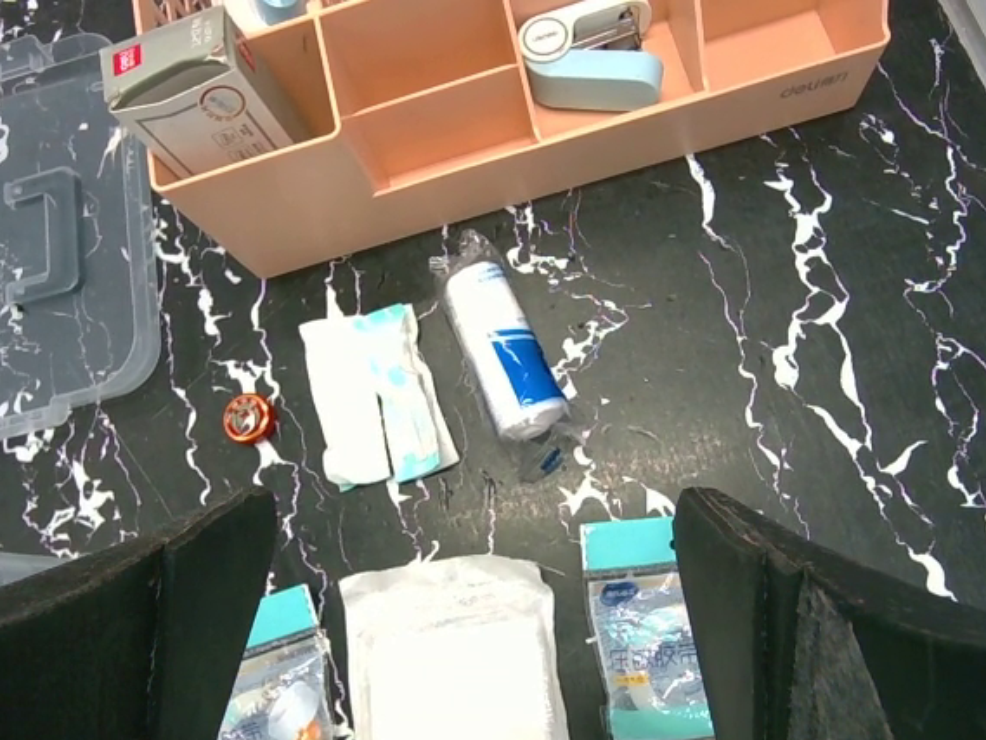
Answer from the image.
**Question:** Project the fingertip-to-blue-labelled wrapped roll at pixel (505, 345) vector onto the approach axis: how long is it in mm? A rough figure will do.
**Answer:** 139

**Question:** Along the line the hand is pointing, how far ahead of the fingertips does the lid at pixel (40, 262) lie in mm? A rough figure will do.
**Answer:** 240

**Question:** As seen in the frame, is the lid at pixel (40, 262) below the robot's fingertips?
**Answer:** no

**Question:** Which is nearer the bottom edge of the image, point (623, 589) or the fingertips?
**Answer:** point (623, 589)

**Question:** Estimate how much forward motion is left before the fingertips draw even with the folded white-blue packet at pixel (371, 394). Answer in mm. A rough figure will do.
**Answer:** 143

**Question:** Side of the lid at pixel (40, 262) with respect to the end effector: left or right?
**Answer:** left

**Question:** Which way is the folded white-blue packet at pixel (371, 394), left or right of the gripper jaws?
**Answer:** left

